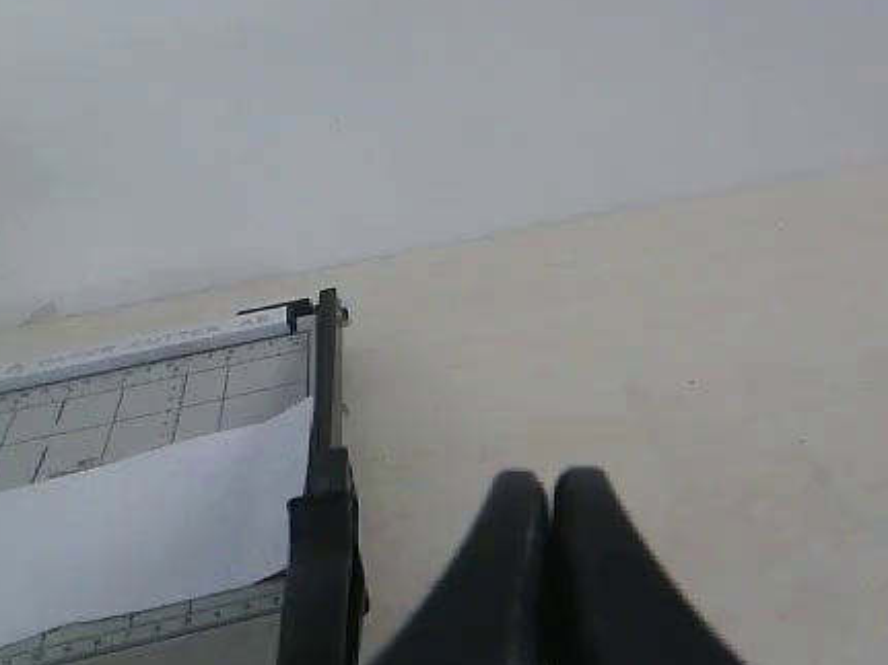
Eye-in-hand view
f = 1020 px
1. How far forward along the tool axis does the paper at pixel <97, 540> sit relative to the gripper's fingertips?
~9.5 inches.
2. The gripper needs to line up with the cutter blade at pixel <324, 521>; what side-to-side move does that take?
Left: 2.8 inches.
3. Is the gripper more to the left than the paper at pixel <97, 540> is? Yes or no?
No.
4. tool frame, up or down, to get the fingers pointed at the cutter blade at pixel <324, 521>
Down.
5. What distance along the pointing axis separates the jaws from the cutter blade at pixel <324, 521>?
~7.2 inches.
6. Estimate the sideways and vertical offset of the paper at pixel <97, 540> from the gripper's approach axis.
Left: 6.9 inches, down: 6.5 inches.
